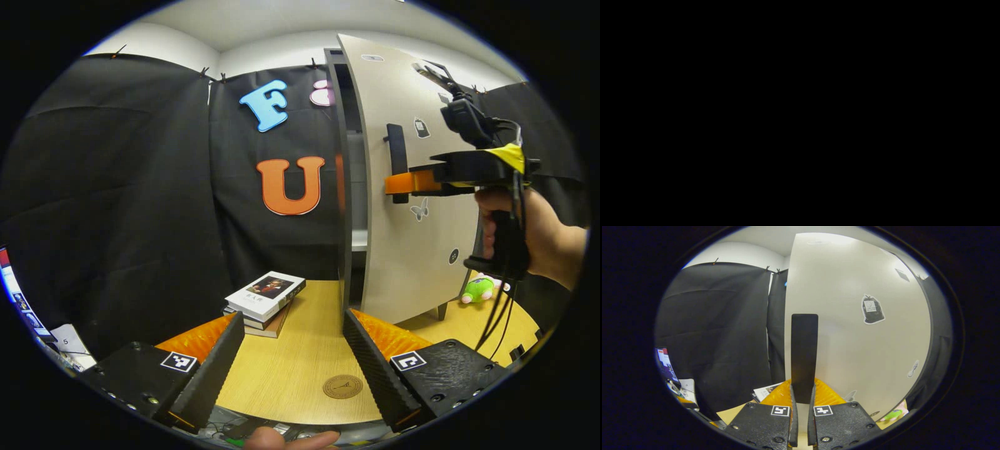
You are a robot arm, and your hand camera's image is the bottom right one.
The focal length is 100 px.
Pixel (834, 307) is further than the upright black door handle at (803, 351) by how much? 0.022 m
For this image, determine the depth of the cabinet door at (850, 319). 0.132 m
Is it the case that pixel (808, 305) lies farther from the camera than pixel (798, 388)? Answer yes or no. yes
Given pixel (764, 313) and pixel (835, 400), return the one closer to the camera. pixel (835, 400)
